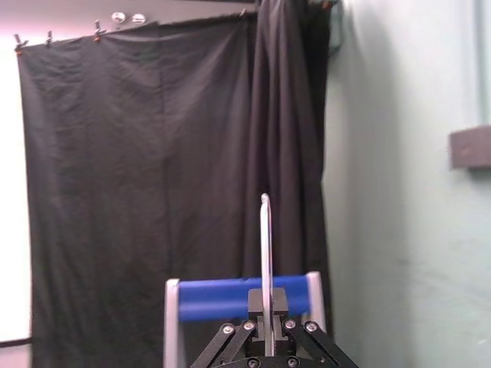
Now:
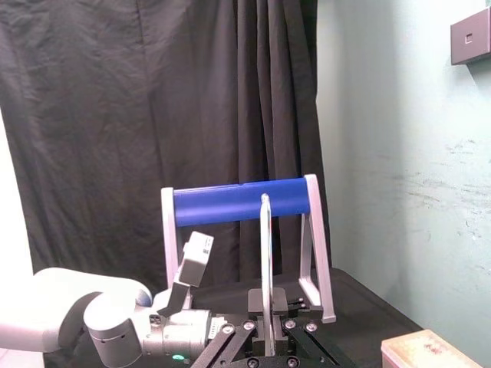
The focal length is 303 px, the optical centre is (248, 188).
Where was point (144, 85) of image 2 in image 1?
[161, 151]
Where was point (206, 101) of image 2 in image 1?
[218, 170]
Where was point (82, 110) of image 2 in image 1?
[100, 170]
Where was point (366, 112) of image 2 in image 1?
[371, 192]
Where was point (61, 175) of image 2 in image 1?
[72, 231]
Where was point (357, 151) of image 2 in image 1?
[363, 228]
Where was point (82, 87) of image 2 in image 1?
[103, 149]
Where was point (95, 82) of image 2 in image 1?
[115, 145]
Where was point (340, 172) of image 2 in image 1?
[345, 244]
